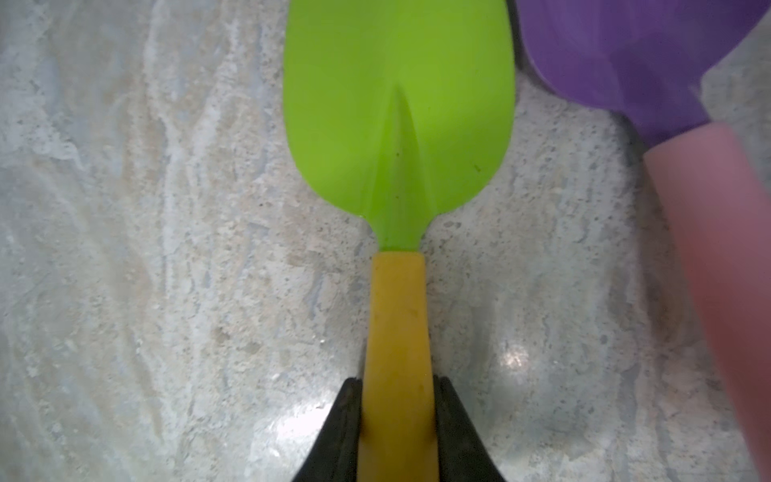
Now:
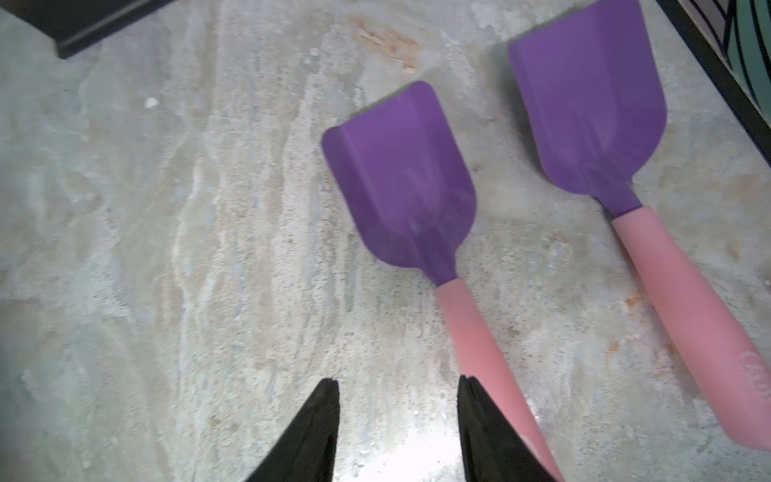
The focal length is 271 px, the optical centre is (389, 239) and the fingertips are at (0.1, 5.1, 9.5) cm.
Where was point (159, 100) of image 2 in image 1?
out of view
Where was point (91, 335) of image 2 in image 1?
[20, 185]
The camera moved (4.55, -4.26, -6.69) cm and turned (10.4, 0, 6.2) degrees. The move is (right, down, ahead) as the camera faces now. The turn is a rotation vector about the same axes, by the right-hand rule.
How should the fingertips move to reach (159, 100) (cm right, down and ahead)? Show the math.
Match in image 1: out of view, so can't triangulate
Depth by eye ≈ 19.0 cm
Right of the camera ≈ -16.3 cm
Down from the camera ≈ -9.1 cm
From the fingertips = (right, down, depth) - fingertips = (-16.3, -9.1, 19.0) - (0.1, 5.1, 9.5) = (-16.4, -14.2, 9.5) cm
Would the fingertips close on that exact spot? no
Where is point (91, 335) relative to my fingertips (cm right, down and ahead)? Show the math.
Match in image 1: (20, 185)
Lens distortion: small
With the camera's turn undone = (20, 185) rotated by (-10.4, 0, -6.2) degrees = (21, 274)
Parallax in x = 21 - 91 = -70 px
Pixels from centre = 21 - 389 = -368 px
Depth = (focal length · move right - pixels from centre · move ahead) / parallax = (271 · 4.55 - (-368) · (-6.69)) / (-70) = (1233.05 - 2461.92) / (-70) = -1228.87 / (-70) = 17.6 cm
Right of the camera ≈ -19.5 cm
Down from the camera ≈ 5.8 cm
From the fingertips = (right, down, depth) - fingertips = (-19.5, 5.8, 17.6) - (0.1, 5.1, 9.5) = (-19.6, 0.7, 8.1) cm
Would the fingertips close on that exact spot? no
